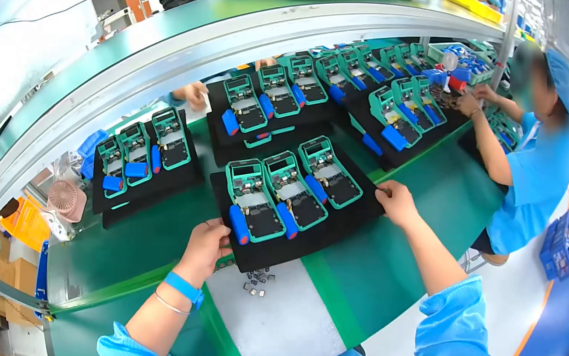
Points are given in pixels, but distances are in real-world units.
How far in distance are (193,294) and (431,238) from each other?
409 mm

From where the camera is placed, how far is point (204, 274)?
316 mm

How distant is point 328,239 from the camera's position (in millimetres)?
435

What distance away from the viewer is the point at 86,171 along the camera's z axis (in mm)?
554

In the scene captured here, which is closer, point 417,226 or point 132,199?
point 417,226

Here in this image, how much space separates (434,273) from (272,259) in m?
0.297

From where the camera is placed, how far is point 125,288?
1.211 ft

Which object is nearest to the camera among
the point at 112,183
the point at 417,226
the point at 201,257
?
the point at 201,257

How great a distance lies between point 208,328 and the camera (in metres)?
0.356

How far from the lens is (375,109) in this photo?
545mm

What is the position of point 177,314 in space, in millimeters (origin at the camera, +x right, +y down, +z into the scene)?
(-155, 202, 262)

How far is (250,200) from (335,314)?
0.285m

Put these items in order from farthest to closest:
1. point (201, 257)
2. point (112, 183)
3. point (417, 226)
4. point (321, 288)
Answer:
point (112, 183)
point (321, 288)
point (417, 226)
point (201, 257)

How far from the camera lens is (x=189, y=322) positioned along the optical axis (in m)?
0.364

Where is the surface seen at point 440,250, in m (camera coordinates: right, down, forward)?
(0.275, 0.125, 0.314)

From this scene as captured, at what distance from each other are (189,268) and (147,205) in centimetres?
26.8

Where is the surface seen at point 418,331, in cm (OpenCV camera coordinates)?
(23.0, 25.4, 26.3)

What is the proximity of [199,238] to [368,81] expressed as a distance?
71.0 centimetres

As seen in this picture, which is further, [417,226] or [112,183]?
[112,183]

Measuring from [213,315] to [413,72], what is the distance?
106.5 cm

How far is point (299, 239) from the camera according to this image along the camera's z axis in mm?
427

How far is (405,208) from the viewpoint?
38.5 cm

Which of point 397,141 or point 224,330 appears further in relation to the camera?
point 397,141
